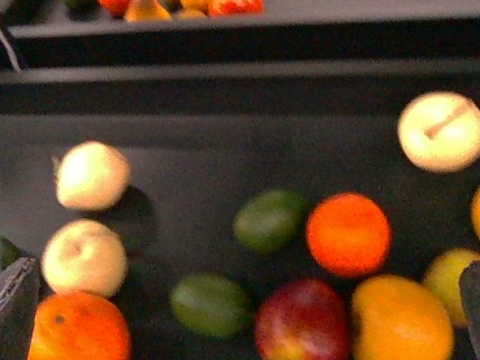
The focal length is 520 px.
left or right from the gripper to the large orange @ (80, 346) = left
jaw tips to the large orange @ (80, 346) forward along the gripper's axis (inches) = 8.9
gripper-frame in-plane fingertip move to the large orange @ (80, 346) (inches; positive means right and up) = (-4.5, -11.2)
